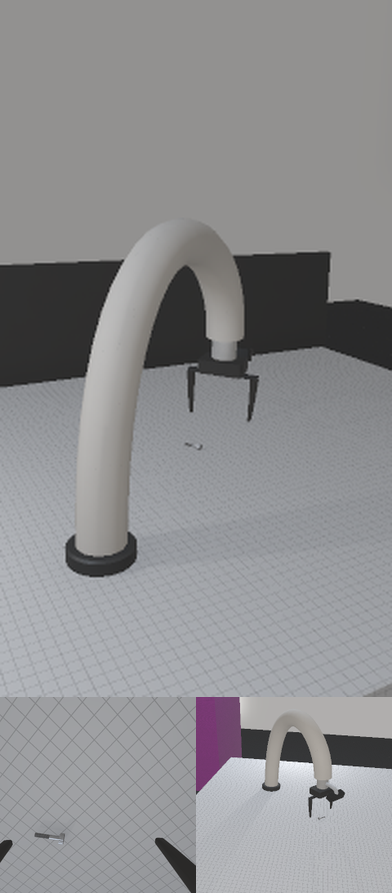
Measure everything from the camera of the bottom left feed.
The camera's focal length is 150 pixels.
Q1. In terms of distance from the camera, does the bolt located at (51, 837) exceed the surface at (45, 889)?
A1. No.

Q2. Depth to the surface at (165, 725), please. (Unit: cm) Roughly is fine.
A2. From where the picture was taken, the surface at (165, 725) is about 14 centimetres away.

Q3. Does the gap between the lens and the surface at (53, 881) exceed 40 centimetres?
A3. No.

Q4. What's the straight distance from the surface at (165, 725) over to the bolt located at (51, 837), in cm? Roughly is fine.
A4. The vector from the surface at (165, 725) to the bolt located at (51, 837) has a length of 16 centimetres.

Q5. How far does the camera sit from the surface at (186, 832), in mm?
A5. From where the picture was taken, the surface at (186, 832) is about 172 millimetres away.

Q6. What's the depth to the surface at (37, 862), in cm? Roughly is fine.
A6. The estimated depth of the surface at (37, 862) from the camera is 17 centimetres.

